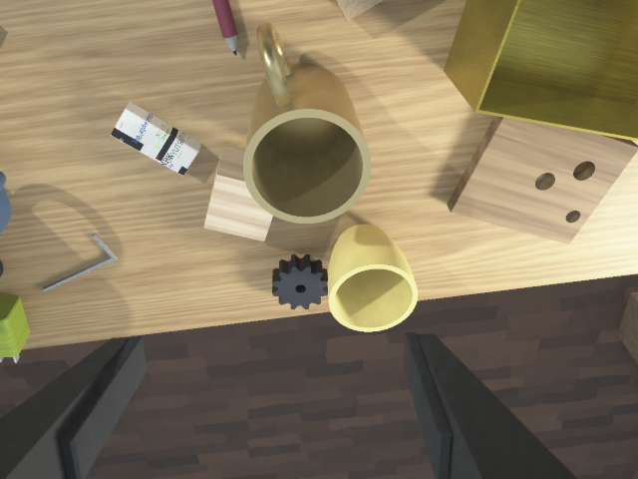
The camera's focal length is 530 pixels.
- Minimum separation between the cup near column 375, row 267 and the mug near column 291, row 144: 2in
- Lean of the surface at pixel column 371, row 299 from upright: 7 degrees
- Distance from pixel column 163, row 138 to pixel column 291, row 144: 3in
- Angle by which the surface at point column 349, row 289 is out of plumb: 10 degrees
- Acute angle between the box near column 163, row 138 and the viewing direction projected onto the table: 49 degrees
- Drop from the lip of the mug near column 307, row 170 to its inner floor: 3in
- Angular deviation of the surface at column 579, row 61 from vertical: 90 degrees
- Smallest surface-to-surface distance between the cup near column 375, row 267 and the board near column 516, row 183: 2in
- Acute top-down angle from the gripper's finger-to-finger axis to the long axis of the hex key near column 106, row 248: 25 degrees
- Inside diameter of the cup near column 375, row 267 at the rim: 2in
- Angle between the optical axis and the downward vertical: 35 degrees
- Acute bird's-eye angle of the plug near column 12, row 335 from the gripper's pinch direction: 83 degrees
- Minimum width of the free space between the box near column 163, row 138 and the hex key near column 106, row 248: 4in
